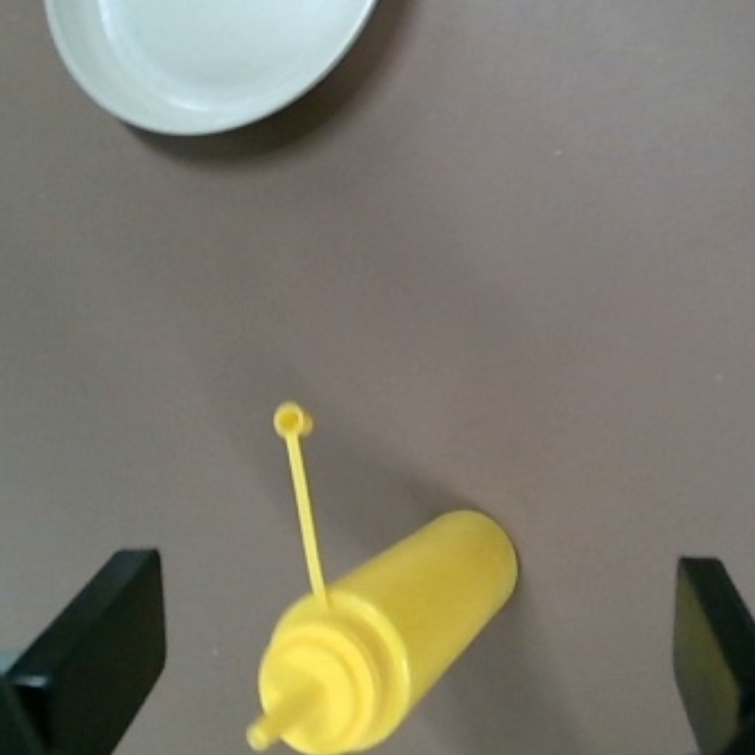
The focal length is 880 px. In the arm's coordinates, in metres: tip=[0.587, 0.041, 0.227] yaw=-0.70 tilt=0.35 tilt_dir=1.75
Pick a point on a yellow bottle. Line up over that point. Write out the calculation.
Yellow bottle: at (360, 647)
Going straight down, the gripper lands at: (597, 443)
Error right in the image ≈ -0.050 m
Error up in the image ≈ -0.043 m
Image right, in the arm's axes = (cos(yaw), sin(yaw)) = (cos(-0.70), sin(-0.70)) = (0.765, -0.644)
Image up, in the arm's axes = (-sin(yaw), cos(yaw)) = (0.644, 0.765)
Move = error right · image right + error up · image up = -0.050 · (0.765, -0.644) + (-0.043) · (0.644, 0.765) = (-0.066, -0.001) m
Goal = tip + move = (0.587, 0.041) + (-0.066, -0.001) = (0.521, 0.040) m
Length of the move = √((-0.066)² + (-0.001)²) = 0.066 m
Lined up already (within 0.02 m)? 0.066 ≥ 0.02, so no
